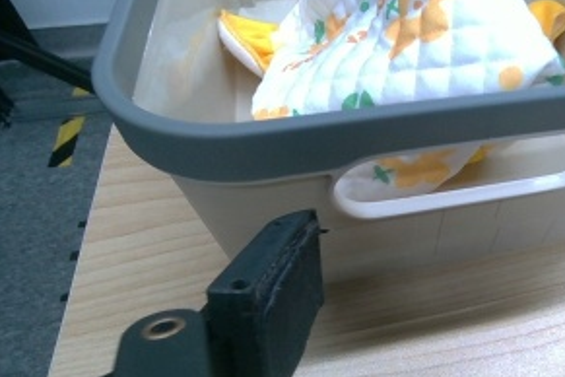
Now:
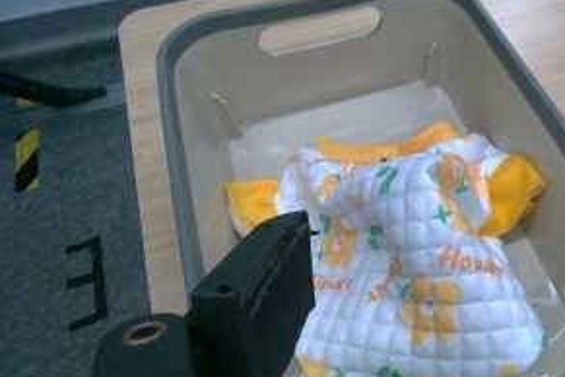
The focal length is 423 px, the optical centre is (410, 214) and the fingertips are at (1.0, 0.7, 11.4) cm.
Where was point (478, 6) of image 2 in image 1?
out of view
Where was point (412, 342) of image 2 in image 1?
[391, 58]
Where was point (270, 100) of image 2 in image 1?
out of view
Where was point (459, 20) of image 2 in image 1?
out of view
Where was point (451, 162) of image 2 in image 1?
out of view
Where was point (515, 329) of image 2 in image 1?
[521, 22]
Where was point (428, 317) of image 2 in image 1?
[414, 21]
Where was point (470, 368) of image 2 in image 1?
[462, 75]
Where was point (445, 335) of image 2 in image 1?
[433, 34]
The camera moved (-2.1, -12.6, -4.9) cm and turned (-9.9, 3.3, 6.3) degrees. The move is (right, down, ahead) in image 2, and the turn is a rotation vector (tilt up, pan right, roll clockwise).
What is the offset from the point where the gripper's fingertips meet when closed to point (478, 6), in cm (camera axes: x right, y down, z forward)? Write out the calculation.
Match in image 1: out of view, so can't triangulate
Depth ≈ 26.5 cm
Right of the camera = (x − centre x) × depth ÷ focal length = (478 − 410) × 26.5 ÷ 423 = 4.3 cm
Down from the camera = (y − centre y) × depth ÷ focal length = (6 − 214) × 26.5 ÷ 423 = -13.0 cm
From the fingertips = (right, down, depth) − fingertips = (4.3, -13.0, 26.5) − (1.0, 0.7, 11.4) = (3.3, -13.7, 15.1) cm
Between the fingers? no
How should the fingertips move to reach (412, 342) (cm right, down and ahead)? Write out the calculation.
Match in image 1: (391, 58)
Lens distortion: small
With the camera's turn undone = (391, 58) rotated by (9.9, -3.3, -6.3) degrees = (341, -28)
Parallax in y = -28 − 342 = -370 px
Pixels from centre = -28 − 214 = -242 px
Depth = (focal length × move down − pixels from centre × move ahead) ÷ parallax = (423 × (-12.6) − (-242) × (-4.9)) ÷ (-370) = (-5329.8 − 1185.8) ÷ (-370) = -6515.6 ÷ (-370) = 17.6 cm
Right of the camera = (x − centre x) × depth ÷ focal length = (412 − 410) × 17.6 ÷ 423 = 0.1 cm
Down from the camera = (y − centre y) × depth ÷ focal length = (342 − 214) × 17.6 ÷ 423 = 5.3 cm
From the fingertips = (right, down, depth) − fingertips = (0.1, 5.3, 17.6) − (1.0, 0.7, 11.4) = (-0.9, 4.6, 6.2) cm
Between the fingers? no
